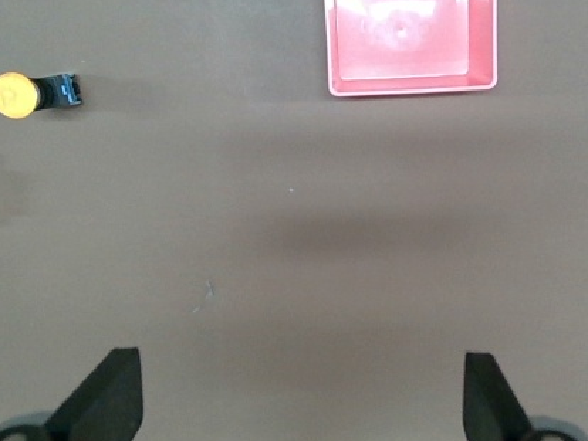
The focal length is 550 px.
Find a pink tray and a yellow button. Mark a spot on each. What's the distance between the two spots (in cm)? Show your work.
Pink tray: pixel (408, 23), depth ≈ 52.6 cm
Yellow button: pixel (14, 92), depth ≈ 45.9 cm
Offset in the image plane ≈ 34.7 cm
Depth offset = 52.6 − 45.9 = 6.7 cm
Total distance = √(offset in the image plane² + depth offset²) = √(34.7² + 6.7²) = 35.3 cm
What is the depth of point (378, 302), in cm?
58.3
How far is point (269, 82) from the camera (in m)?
0.54
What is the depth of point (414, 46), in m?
0.53
